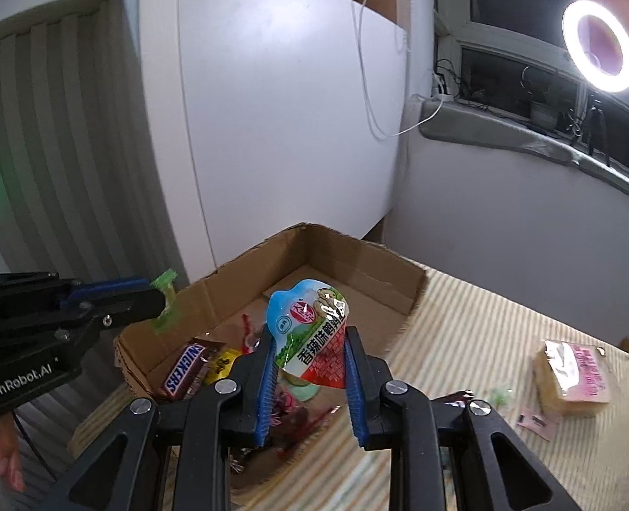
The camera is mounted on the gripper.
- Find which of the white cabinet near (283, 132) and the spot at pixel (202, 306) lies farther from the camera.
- the white cabinet near (283, 132)
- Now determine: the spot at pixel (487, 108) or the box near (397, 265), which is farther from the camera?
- the spot at pixel (487, 108)
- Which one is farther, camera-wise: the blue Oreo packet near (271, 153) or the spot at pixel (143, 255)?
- not in this picture
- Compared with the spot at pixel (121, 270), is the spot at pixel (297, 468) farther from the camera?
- nope
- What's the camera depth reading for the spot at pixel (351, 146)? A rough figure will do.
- about 49 centimetres
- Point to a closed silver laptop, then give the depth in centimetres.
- not visible
